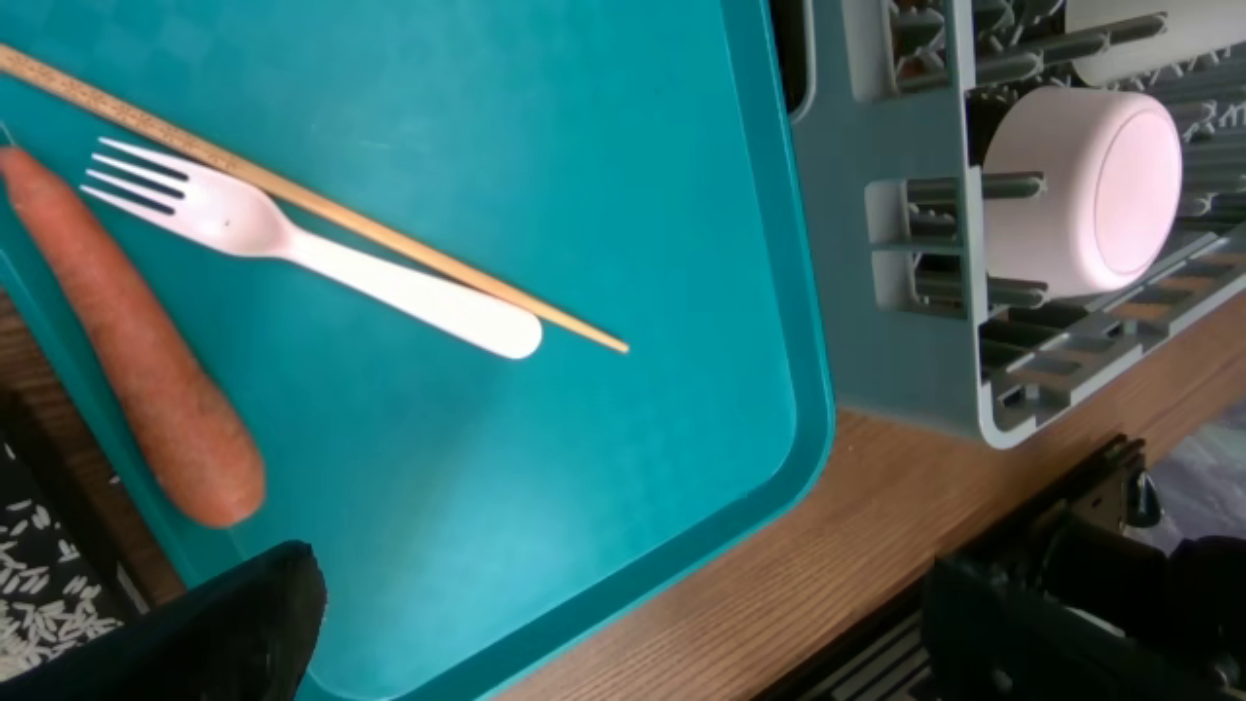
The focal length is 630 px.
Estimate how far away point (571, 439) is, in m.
0.297
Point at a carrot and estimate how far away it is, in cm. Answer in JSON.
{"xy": [197, 444], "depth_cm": 20.4}
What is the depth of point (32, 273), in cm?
18.8
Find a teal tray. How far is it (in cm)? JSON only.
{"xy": [551, 133], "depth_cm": 26.6}
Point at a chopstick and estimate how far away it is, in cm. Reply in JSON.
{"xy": [32, 71], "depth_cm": 18.5}
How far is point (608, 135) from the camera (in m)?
0.278
